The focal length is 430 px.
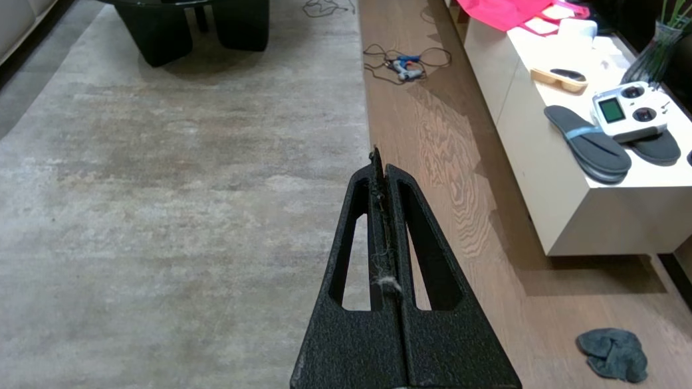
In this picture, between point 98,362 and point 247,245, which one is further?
point 247,245

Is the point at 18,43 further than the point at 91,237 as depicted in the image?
Yes

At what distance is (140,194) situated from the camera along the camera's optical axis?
1.468 m

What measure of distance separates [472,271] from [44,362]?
3.946ft

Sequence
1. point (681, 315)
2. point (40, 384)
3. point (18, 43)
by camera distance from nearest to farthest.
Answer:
point (40, 384) < point (681, 315) < point (18, 43)

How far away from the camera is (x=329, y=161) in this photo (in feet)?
5.231

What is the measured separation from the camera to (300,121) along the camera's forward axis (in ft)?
5.698

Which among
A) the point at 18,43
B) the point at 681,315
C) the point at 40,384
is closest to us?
the point at 40,384

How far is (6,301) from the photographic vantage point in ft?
3.953

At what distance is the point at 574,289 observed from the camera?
49.86 inches

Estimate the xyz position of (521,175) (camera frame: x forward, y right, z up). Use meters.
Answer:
(1.375, 0.561, 0.061)

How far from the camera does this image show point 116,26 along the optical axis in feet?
7.173

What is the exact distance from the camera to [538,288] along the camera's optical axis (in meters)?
1.268

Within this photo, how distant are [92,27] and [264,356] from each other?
6.493ft

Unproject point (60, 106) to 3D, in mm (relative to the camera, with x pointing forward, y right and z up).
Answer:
(1762, -1176, 363)

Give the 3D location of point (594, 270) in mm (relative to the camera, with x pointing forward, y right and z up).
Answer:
(1309, 762, -233)

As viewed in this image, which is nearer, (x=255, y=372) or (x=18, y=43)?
(x=255, y=372)

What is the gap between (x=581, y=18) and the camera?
1505 mm

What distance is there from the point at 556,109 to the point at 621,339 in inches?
24.42

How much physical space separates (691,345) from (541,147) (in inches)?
26.51

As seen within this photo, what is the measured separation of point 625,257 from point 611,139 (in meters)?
0.509

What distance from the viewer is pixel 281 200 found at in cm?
146.9

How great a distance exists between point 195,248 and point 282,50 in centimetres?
115.0
